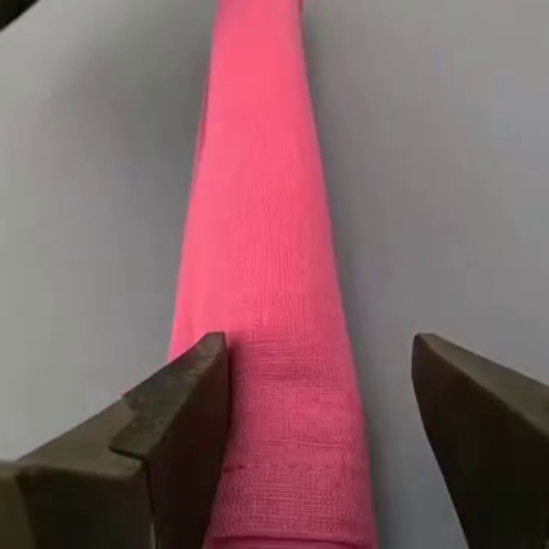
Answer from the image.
In the tool frame, what's the up-or-down component of the offset to the cloth at <256, 282> from the tool axis? -> 1.3cm up
Is the gripper going to be short of the cloth at <256, 282> even after moving 3cm in the direction it points? -> no
Should you shift left or right to be lined up with the cloth at <256, 282>? -> left
